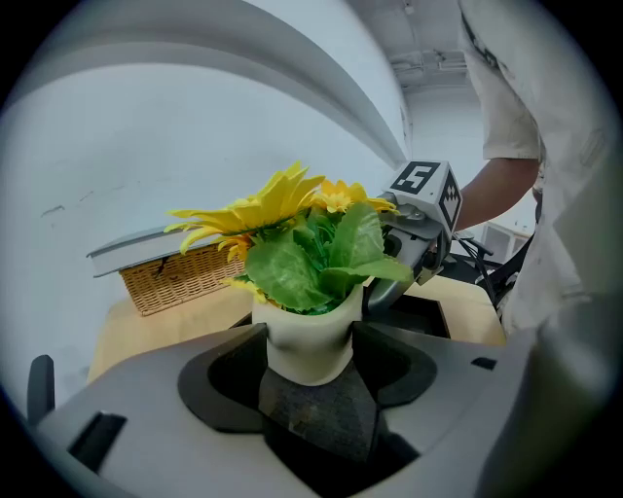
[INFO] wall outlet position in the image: No wall outlet in view.
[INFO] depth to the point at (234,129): 31.7 cm.
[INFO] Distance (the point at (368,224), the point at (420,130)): 332.4 cm.
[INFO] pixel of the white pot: (306,339)
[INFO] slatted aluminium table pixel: Can't see any slatted aluminium table.
